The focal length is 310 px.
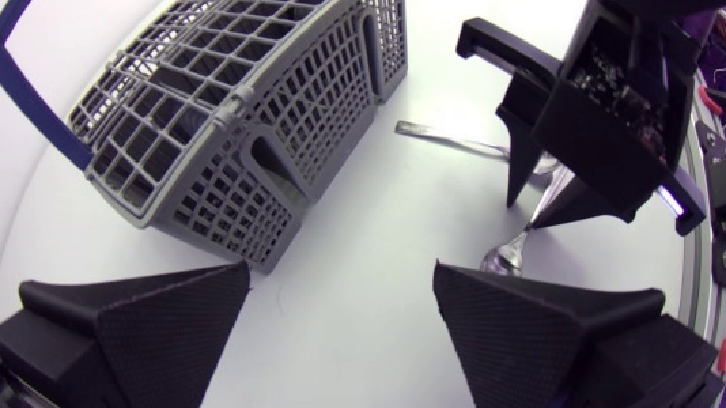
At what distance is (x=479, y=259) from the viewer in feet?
0.61

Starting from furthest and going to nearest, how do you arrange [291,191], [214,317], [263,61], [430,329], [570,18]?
1. [570,18]
2. [291,191]
3. [430,329]
4. [263,61]
5. [214,317]

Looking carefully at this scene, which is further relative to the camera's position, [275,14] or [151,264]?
[151,264]

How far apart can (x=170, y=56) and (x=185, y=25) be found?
3.0cm

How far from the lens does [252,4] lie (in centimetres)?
13.7

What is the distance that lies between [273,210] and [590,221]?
22.2 cm

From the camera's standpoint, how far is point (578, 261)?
0.17m

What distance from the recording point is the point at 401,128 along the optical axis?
9.12 inches

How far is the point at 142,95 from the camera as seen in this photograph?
11.6 cm

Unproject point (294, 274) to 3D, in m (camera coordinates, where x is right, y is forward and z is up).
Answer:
(-0.045, 0.199, -0.047)

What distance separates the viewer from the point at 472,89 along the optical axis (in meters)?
0.24

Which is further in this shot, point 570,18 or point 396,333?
point 570,18

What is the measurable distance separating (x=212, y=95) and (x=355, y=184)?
0.12 metres

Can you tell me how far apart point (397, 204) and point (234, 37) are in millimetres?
145

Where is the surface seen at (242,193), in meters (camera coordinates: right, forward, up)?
(-0.058, 0.140, 0.005)

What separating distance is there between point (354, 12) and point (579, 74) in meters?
0.12

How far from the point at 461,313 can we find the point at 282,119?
114 millimetres

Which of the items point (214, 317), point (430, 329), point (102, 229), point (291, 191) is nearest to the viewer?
point (214, 317)

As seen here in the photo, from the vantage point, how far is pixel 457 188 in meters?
0.21

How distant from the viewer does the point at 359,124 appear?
219mm

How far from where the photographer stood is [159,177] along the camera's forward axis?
0.331 ft

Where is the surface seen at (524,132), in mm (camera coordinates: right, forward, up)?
(80, 134, 34)

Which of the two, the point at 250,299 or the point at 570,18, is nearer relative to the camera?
the point at 250,299
